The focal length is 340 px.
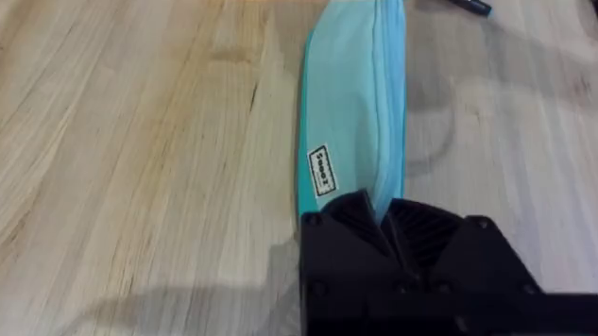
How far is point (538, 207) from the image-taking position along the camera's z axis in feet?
0.969

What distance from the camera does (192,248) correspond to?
0.800 ft

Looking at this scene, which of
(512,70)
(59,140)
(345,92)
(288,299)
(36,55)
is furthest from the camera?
(512,70)

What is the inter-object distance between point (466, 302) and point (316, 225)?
0.067m

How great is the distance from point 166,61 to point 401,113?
8.69 inches

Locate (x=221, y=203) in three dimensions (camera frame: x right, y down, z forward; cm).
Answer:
(-5.9, 2.7, 26.0)

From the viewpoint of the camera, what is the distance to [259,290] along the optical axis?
0.238 meters

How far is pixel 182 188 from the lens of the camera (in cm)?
26.1

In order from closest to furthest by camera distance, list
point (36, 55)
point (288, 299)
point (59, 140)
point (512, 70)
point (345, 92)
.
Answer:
point (345, 92), point (288, 299), point (59, 140), point (36, 55), point (512, 70)

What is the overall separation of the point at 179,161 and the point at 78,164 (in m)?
0.074

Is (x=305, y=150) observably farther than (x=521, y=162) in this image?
No

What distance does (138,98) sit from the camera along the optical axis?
0.288 m

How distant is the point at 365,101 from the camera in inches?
7.58

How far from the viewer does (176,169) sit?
26.7 cm

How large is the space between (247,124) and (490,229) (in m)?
0.199

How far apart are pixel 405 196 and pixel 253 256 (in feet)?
0.430

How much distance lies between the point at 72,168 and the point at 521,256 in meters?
0.354

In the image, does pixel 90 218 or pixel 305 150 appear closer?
pixel 305 150

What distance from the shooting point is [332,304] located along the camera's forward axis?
0.382 feet

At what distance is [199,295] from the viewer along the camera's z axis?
232mm

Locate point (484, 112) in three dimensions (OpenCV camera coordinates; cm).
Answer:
(17.6, -5.2, 33.0)

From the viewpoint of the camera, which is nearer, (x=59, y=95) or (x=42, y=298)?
(x=42, y=298)

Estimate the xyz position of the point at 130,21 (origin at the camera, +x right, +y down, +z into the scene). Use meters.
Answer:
(-0.157, -0.137, 0.321)
